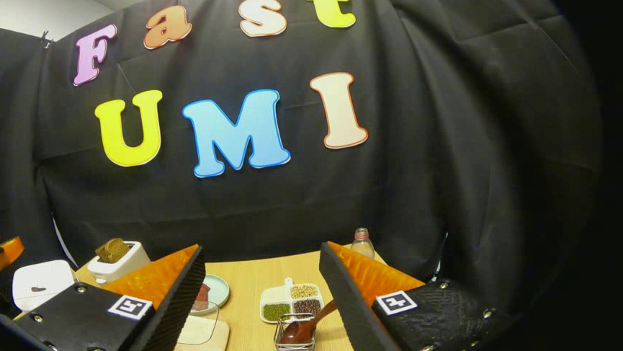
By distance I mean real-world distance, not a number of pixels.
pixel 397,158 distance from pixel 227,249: 75 centimetres
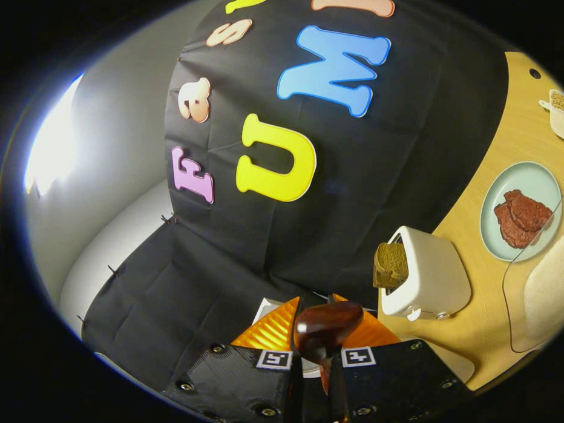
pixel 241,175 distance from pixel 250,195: 10 centimetres
